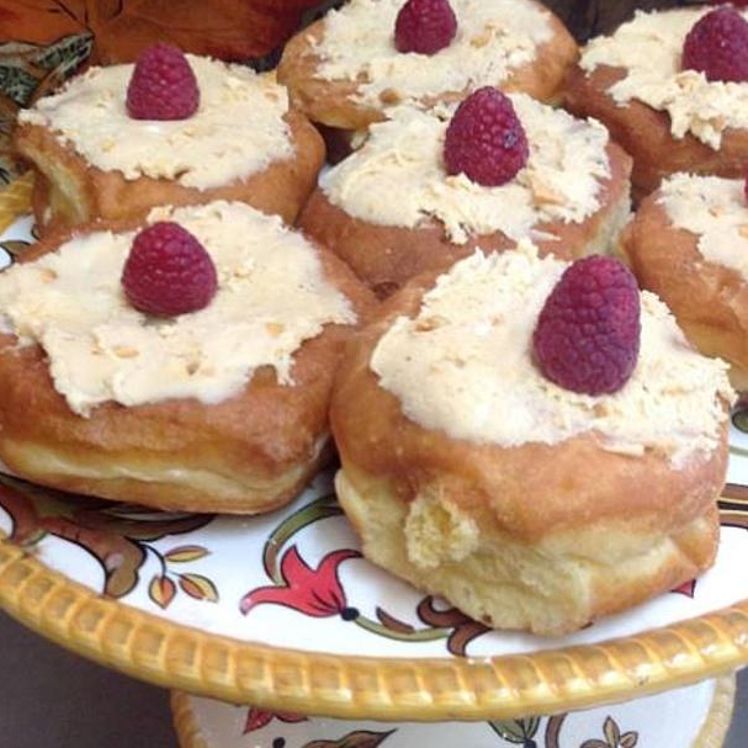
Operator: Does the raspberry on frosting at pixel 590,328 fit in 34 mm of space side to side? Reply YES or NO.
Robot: YES.
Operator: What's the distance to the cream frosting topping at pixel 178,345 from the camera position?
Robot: 403 mm.
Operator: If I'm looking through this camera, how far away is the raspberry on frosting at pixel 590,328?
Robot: 374 mm.
